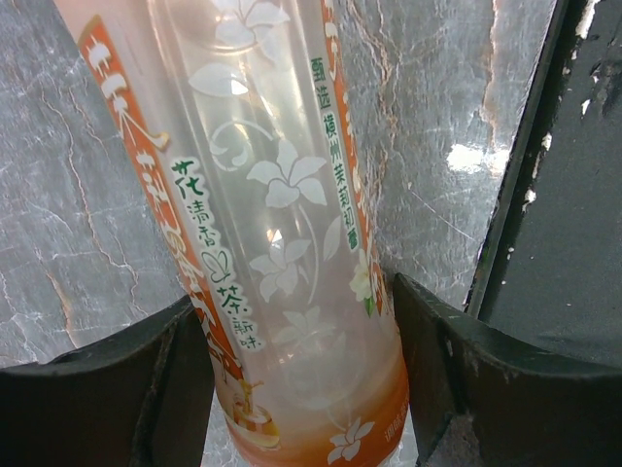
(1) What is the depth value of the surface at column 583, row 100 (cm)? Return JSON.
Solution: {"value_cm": 11.6}
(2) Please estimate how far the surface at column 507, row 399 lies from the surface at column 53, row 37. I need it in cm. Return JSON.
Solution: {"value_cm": 16.6}
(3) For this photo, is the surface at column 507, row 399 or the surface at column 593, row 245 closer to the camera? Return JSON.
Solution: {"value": "surface at column 507, row 399"}
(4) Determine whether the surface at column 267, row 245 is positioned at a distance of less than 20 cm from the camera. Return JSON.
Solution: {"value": true}
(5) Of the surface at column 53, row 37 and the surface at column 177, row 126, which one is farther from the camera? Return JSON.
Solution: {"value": "surface at column 53, row 37"}
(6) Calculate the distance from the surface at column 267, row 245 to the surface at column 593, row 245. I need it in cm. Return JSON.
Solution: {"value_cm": 12.2}
